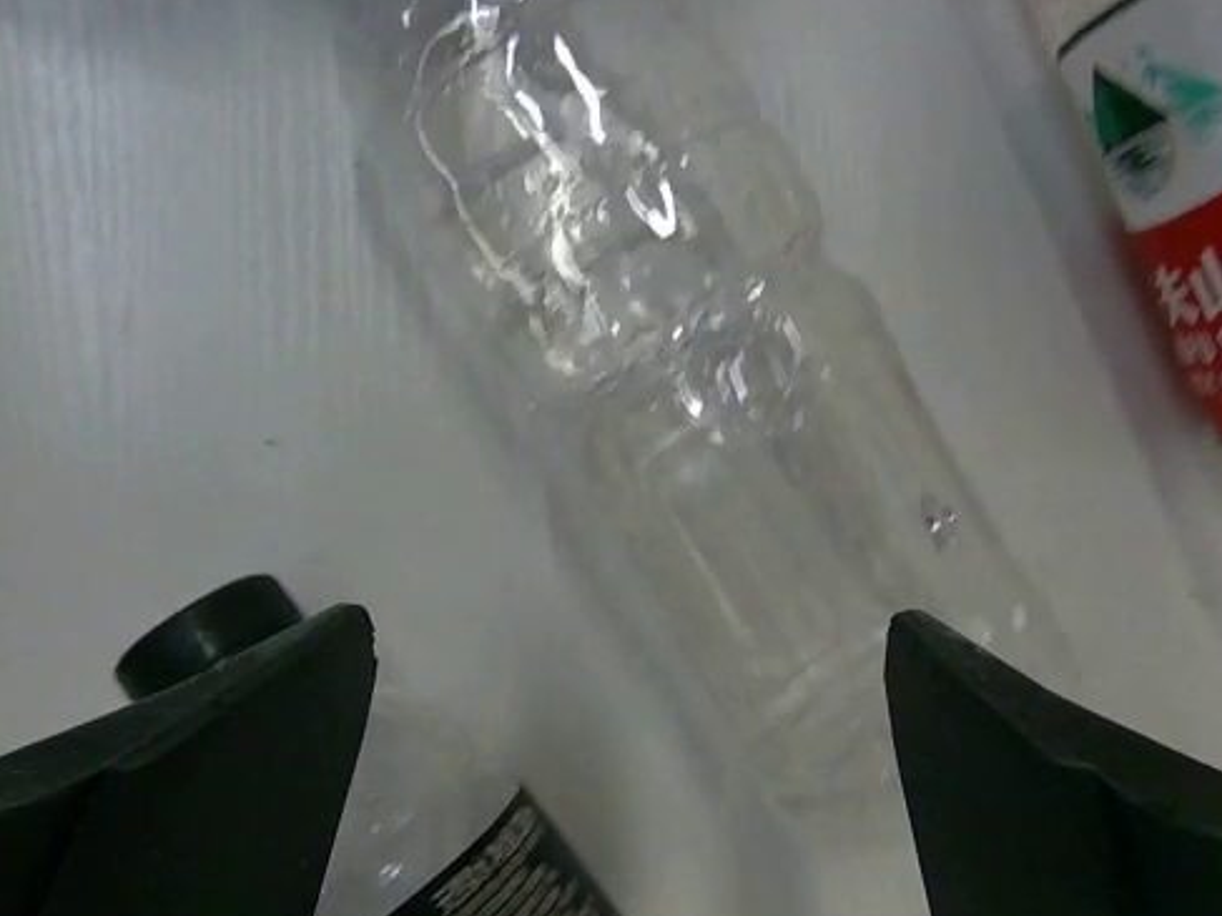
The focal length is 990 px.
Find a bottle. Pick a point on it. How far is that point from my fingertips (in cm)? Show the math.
Where the fingertips would meet: pixel (623, 631), depth ≈ 14.9 cm
Bottle: pixel (593, 209), depth ≈ 20.8 cm
Ahead = object depth - fingertip depth = 20.8 - 14.9 = 5.9 cm
Right of the fingertips ≈ -0.9 cm
Down from the fingertips ≈ -8.1 cm
Straight-line distance = sqrt(ahead^2 + right^2 + down^2) = sqrt(5.9^2 + (-0.9)^2 + (-8.1)^2) = 10.1 cm
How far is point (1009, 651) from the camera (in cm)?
22.1
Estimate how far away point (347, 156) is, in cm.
20.1
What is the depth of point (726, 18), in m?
0.210
